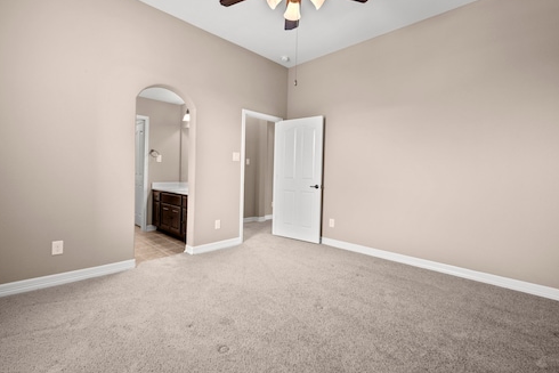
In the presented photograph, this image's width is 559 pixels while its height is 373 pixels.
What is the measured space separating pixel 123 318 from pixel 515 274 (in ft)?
12.1

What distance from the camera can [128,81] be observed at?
109 inches

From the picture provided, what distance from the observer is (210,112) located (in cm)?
361

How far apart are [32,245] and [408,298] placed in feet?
11.4

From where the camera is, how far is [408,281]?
3.03 metres

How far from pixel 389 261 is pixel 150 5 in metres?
4.30

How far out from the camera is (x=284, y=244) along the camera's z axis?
13.8ft

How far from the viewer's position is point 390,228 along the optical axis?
3761 millimetres

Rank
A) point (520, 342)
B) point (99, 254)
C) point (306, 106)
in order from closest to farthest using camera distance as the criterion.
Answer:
point (520, 342) → point (99, 254) → point (306, 106)

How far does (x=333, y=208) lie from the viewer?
430cm

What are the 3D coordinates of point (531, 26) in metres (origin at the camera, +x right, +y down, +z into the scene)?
(2.44, -1.58, 2.84)

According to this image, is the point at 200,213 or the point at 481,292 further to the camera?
the point at 200,213

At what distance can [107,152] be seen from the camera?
2.67m

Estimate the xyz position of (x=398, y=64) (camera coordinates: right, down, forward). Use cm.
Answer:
(154, -161, 365)

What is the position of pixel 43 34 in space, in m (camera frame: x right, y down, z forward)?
(-2.16, -1.39, 2.23)

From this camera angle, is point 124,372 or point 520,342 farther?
point 520,342

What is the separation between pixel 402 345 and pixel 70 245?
2961 millimetres

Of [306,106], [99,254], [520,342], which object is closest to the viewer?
[520,342]

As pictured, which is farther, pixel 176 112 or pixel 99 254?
pixel 176 112

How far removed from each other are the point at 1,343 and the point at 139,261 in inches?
62.8

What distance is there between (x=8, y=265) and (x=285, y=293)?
8.09 feet

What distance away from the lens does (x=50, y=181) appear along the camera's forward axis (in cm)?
232

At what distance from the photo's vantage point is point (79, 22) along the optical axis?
2431mm
